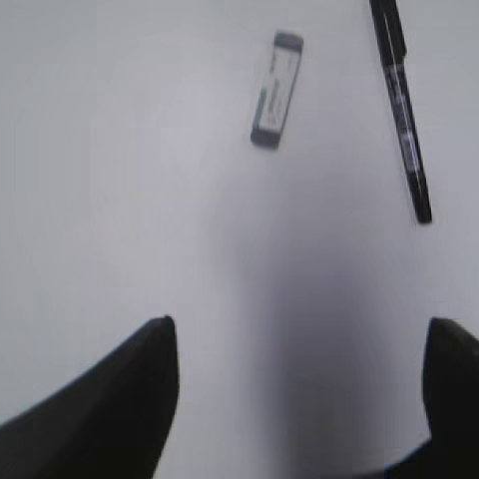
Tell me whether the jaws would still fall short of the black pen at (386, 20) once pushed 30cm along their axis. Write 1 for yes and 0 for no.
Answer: 0
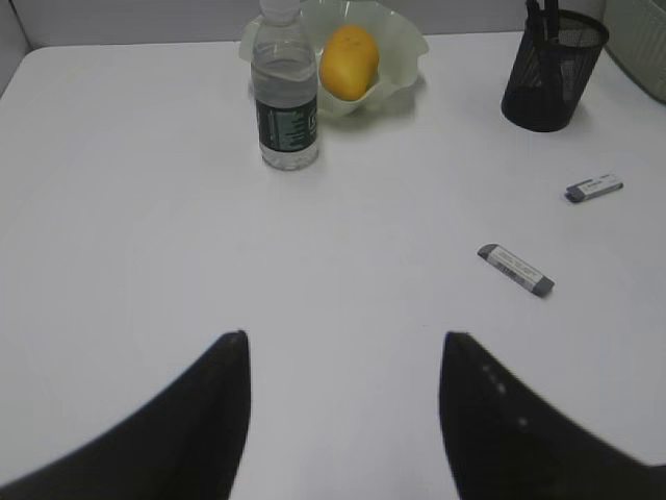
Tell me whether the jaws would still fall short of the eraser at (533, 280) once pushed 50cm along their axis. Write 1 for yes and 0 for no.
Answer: 0
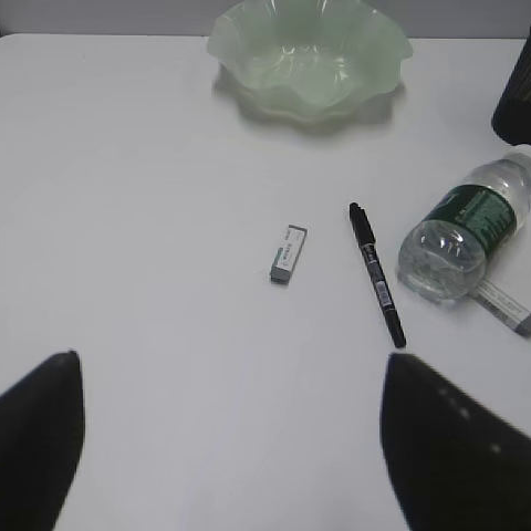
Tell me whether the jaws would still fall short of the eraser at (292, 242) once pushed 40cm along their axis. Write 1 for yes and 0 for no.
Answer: 0
